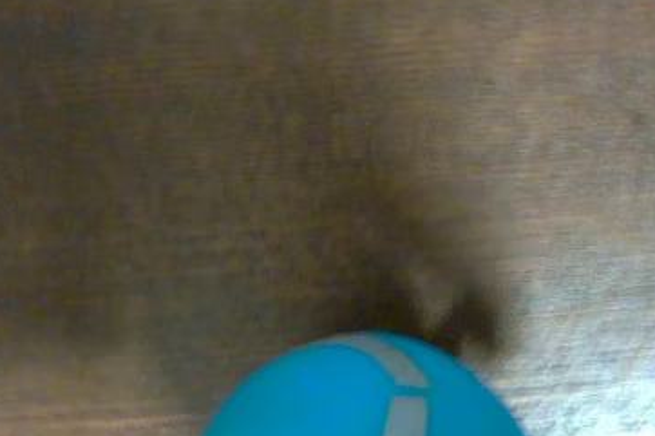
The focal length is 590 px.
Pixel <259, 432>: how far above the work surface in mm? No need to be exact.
Its height is 47 millimetres.
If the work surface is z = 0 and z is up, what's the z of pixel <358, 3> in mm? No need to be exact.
Its height is 0 millimetres.
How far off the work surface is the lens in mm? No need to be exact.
It's 117 millimetres up.
